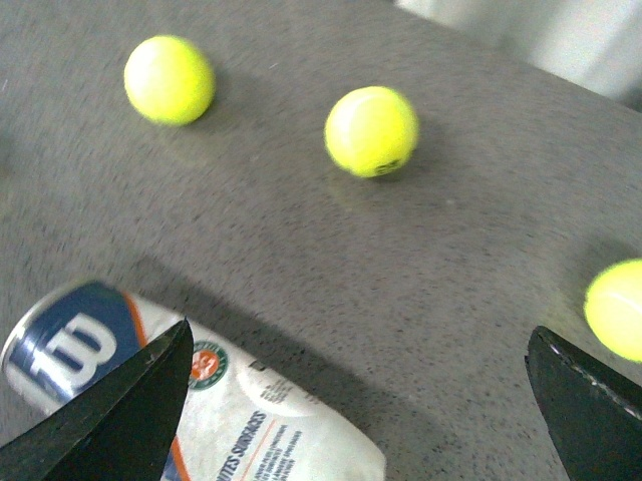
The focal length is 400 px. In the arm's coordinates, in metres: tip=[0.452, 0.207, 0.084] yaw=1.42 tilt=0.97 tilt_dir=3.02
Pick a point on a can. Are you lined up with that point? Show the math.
Can: pixel (251, 425)
Going straight down, the gripper lands at: (340, 398)
Error right in the image ≈ -0.047 m
Error up in the image ≈ -0.018 m
Image right, in the arm's axes = (cos(yaw), sin(yaw)) = (cos(1.42), sin(1.42)) = (0.150, 0.989)
Image up, in the arm's axes = (-sin(yaw), cos(yaw)) = (-0.989, 0.150)
Move = error right × image right + error up × image up = -0.047 × (0.150, 0.989) + (-0.018) × (-0.989, 0.150) = (0.011, -0.049) m
Target = tip + move = (0.452, 0.207) + (0.011, -0.049) = (0.463, 0.158) m
Length of the move = √(0.011² + (-0.049)²) = 0.050 m
Lined up (within 0.02 m)? 0.050 ≥ 0.02, so no
